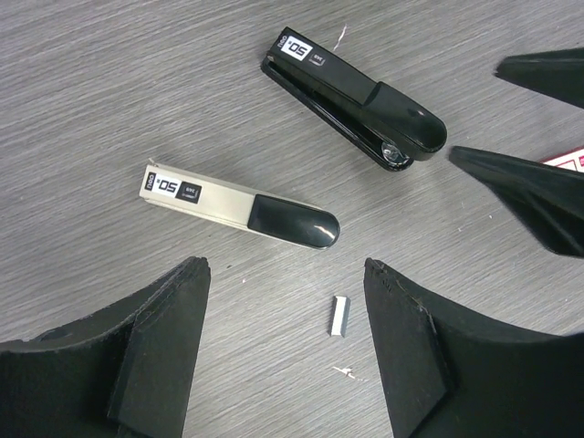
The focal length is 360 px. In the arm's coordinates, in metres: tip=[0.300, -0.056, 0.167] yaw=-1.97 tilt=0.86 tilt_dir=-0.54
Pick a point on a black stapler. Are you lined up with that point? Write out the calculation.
Black stapler: at (356, 100)
Where the gripper would land if it went straight down: (257, 237)
Error right in the image ≈ 0.066 m
Error up in the image ≈ 0.100 m
Image right, in the arm's axes = (cos(yaw), sin(yaw)) = (cos(-1.97), sin(-1.97)) = (-0.389, -0.921)
Image up, in the arm's axes = (-sin(yaw), cos(yaw)) = (0.921, -0.389)
Move = error right × image right + error up × image up = 0.066 × (-0.389, -0.921) + 0.100 × (0.921, -0.389) = (0.066, -0.100) m
New position = tip + move = (0.300, -0.056) + (0.066, -0.100) = (0.366, -0.156) m
Distance to move = √(0.066² + (-0.100)²) = 0.120 m
Lined up (within 0.02 m)? 0.120 ≥ 0.02, so no
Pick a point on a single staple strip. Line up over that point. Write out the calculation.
Single staple strip: at (339, 315)
Where the gripper would land if it went straight down: (257, 237)
Error right in the image ≈ 0.072 m
Error up in the image ≈ -0.071 m
Image right, in the arm's axes = (cos(yaw), sin(yaw)) = (cos(-1.97), sin(-1.97)) = (-0.389, -0.921)
Image up, in the arm's axes = (-sin(yaw), cos(yaw)) = (0.921, -0.389)
Move = error right × image right + error up × image up = 0.072 × (-0.389, -0.921) + (-0.071) × (0.921, -0.389) = (-0.093, -0.039) m
New position = tip + move = (0.300, -0.056) + (-0.093, -0.039) = (0.207, -0.095) m
Distance to move = √((-0.093)² + (-0.039)²) = 0.101 m
Lined up before the move (within 0.02 m)? 0.101 ≥ 0.02, so no
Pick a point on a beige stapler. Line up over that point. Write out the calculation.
Beige stapler: at (242, 205)
Where the gripper would land if it went straight down: (257, 237)
Error right in the image ≈ -0.014 m
Error up in the image ≈ 0.026 m
Image right, in the arm's axes = (cos(yaw), sin(yaw)) = (cos(-1.97), sin(-1.97)) = (-0.389, -0.921)
Image up, in the arm's axes = (-sin(yaw), cos(yaw)) = (0.921, -0.389)
Move = error right × image right + error up × image up = -0.014 × (-0.389, -0.921) + 0.026 × (0.921, -0.389) = (0.029, 0.003) m
New position = tip + move = (0.300, -0.056) + (0.029, 0.003) = (0.329, -0.053) m
Distance to move = √(0.029² + 0.003²) = 0.029 m
Lined up before the move (within 0.02 m)? 0.029 ≥ 0.02, so no
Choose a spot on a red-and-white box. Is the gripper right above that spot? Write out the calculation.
Red-and-white box: at (568, 156)
Where the gripper would land if it went straight down: (257, 237)
Error right in the image ≈ 0.295 m
Error up in the image ≈ 0.073 m
Image right, in the arm's axes = (cos(yaw), sin(yaw)) = (cos(-1.97), sin(-1.97)) = (-0.389, -0.921)
Image up, in the arm's axes = (-sin(yaw), cos(yaw)) = (0.921, -0.389)
Move = error right × image right + error up × image up = 0.295 × (-0.389, -0.921) + 0.073 × (0.921, -0.389) = (-0.048, -0.300) m
New position = tip + move = (0.300, -0.056) + (-0.048, -0.300) = (0.252, -0.356) m
Distance to move = √((-0.048)² + (-0.300)²) = 0.304 m
Lined up (within 0.02 m)? 0.304 ≥ 0.02, so no
